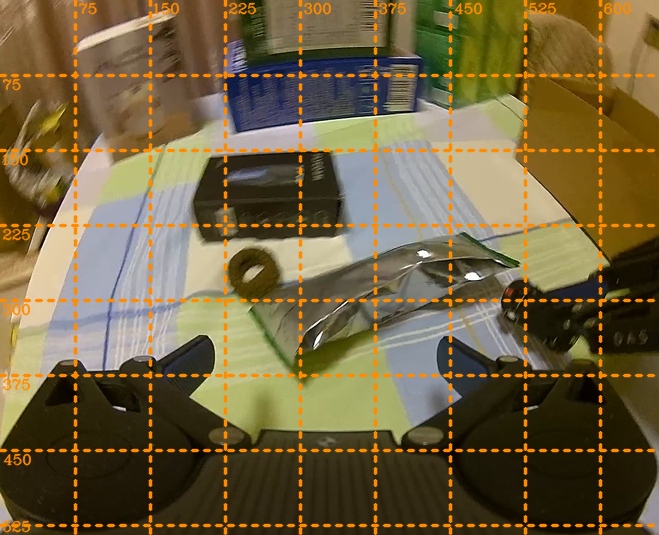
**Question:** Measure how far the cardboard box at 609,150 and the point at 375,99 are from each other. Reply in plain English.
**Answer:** The actual distance between the cardboard box at 609,150 and the point at 375,99 is close to 32.0 centimeters.

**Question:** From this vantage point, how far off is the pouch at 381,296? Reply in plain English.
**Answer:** The distance between the lens and the pouch at 381,296 is 21.7 centimeters.

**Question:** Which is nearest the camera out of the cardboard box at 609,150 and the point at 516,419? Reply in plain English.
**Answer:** The cardboard box at 609,150 and the point at 516,419 differ in depth, and the closer of them is the point at 516,419.

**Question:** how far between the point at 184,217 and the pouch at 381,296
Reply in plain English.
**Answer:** Measured point to point, the point at 184,217 and the pouch at 381,296 are 22.1 centimeters apart.

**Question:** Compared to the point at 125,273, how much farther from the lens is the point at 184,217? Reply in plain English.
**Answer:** The depth of the point at 184,217 exceeds that of the point at 125,273 by 4.6 centimeters.

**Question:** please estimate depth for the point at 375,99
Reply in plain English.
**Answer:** From where the picture was taken, the point at 375,99 is about 44.2 centimeters away.

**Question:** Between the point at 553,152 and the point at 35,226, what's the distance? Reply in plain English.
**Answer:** The 3D distance between the point at 553,152 and the point at 35,226 comes to 132.0 centimeters.

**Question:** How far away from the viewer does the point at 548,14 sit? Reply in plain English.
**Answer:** From the viewpoint of this photo, the point at 548,14 is 49.4 centimeters away.

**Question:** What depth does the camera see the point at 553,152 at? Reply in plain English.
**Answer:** The range from the camera to the point at 553,152 is 32.2 centimeters.

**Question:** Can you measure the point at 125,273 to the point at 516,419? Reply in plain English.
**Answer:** As the crow flies, the point at 125,273 to the point at 516,419 is 31.7 centimeters.

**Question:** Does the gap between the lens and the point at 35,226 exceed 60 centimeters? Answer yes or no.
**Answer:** Yes

